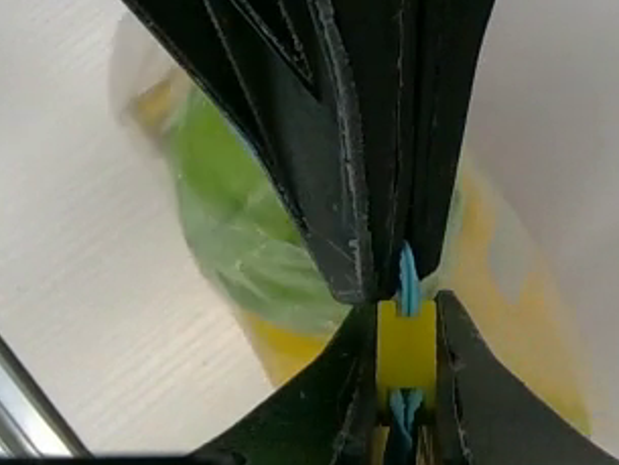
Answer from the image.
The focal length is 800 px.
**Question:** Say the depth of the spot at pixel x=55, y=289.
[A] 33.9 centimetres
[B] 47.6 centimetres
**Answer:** A

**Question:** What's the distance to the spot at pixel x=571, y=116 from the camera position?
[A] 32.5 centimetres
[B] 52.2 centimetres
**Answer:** A

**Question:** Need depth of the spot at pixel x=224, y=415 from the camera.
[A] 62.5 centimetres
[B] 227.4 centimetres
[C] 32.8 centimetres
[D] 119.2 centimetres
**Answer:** C

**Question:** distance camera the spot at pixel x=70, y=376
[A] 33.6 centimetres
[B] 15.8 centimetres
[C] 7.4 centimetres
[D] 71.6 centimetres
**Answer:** A

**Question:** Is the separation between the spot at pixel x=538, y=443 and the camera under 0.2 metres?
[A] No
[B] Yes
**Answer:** B

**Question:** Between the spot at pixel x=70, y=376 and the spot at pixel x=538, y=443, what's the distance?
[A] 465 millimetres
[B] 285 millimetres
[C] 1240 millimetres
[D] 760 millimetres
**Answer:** B

